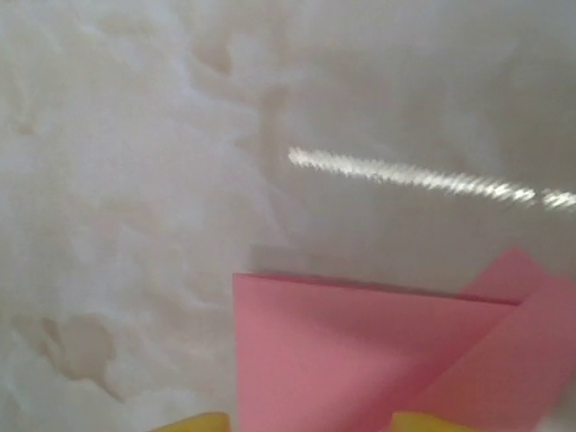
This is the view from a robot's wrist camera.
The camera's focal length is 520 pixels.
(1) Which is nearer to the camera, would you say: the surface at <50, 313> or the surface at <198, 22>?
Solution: The surface at <198, 22>.
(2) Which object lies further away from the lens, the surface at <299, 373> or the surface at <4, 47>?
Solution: The surface at <4, 47>.
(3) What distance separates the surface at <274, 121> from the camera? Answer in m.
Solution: 0.124 m.
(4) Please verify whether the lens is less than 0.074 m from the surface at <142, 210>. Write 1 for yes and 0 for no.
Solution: 0
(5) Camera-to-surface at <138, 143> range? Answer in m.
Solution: 0.149 m.
